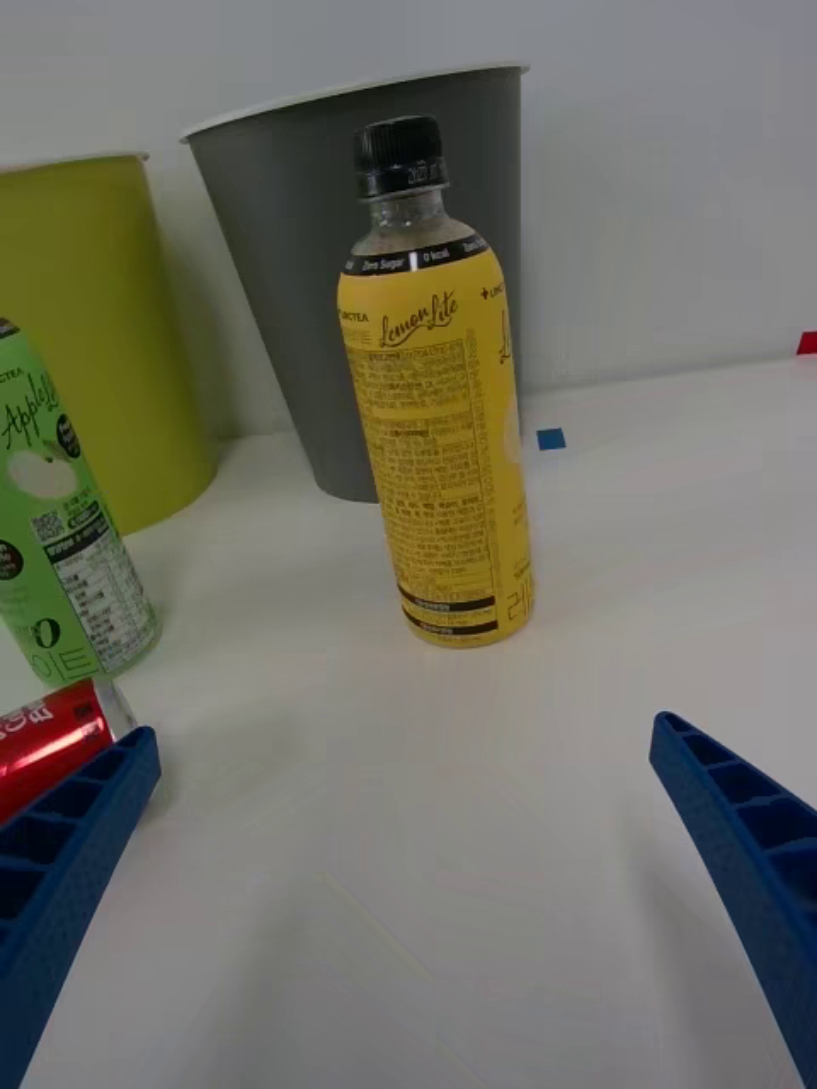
the yellow-orange bottle located at (436, 410) physical width:
6.1 cm.
direct distance the yellow-orange bottle located at (436, 410)–the red can located at (51, 741):
17.6 cm.
the yellow-orange bottle located at (436, 410) longest dimension:
20.5 cm.
camera-to-red can distance:
22.5 cm.
